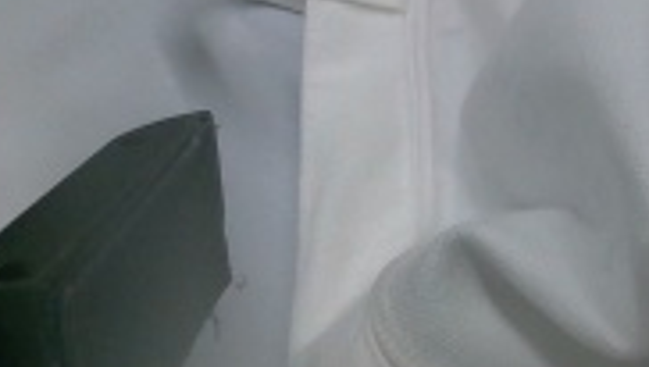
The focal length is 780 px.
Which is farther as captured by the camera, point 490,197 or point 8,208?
point 8,208

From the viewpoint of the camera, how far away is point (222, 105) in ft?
0.831

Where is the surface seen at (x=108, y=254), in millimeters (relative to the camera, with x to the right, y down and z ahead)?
(-18, 6, 74)

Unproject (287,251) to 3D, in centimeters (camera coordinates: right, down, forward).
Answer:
(-0.9, 1.8, 21.8)

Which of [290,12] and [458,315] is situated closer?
[458,315]

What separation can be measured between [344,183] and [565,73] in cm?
7.1

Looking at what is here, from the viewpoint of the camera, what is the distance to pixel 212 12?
278mm

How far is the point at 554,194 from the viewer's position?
0.439ft

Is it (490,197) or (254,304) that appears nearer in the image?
(490,197)

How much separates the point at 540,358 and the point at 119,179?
0.073 meters

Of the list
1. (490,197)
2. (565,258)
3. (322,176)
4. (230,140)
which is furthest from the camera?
(230,140)

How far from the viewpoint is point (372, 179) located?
18.3 cm

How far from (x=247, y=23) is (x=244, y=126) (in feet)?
0.147

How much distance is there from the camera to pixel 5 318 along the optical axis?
68 mm

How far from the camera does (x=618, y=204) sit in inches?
4.11

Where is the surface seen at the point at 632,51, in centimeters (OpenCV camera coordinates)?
(4.8, -2.0, 11.4)

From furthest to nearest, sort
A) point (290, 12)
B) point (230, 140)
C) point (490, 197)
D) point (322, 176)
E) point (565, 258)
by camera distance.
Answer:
point (290, 12) > point (230, 140) > point (322, 176) > point (490, 197) > point (565, 258)

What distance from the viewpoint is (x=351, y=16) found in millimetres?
205

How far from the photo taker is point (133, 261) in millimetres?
79

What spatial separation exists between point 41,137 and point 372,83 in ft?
0.400

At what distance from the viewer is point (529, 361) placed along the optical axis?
124mm

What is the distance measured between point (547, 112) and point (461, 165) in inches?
1.93

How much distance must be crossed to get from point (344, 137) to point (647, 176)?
0.325 ft
